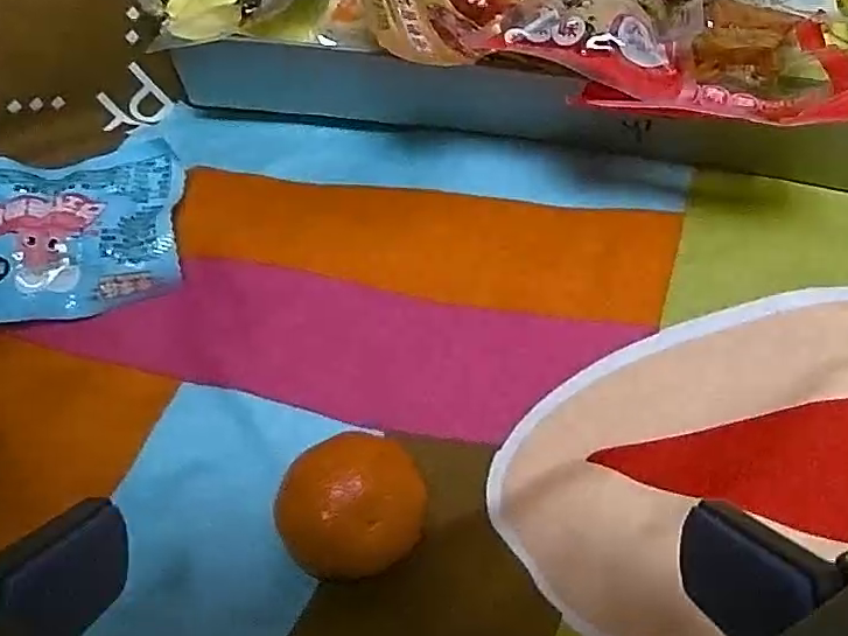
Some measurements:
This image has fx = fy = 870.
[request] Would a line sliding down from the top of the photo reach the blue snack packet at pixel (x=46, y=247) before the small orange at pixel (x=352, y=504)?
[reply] Yes
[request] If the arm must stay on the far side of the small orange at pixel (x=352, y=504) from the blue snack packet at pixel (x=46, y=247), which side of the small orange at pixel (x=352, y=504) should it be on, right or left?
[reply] Right
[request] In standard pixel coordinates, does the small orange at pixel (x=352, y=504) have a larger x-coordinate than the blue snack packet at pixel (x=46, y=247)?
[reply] Yes
